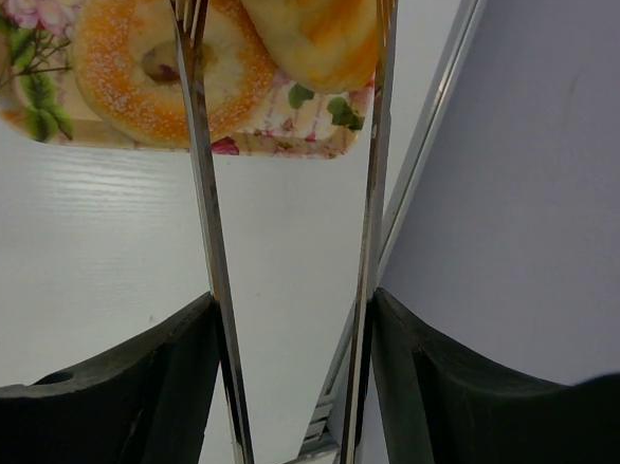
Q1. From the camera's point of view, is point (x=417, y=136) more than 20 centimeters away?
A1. yes

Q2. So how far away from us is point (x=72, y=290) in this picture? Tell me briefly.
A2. I'd estimate 25.8 centimeters.

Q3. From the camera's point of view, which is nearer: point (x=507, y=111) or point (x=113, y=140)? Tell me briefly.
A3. The closer one is point (x=113, y=140).

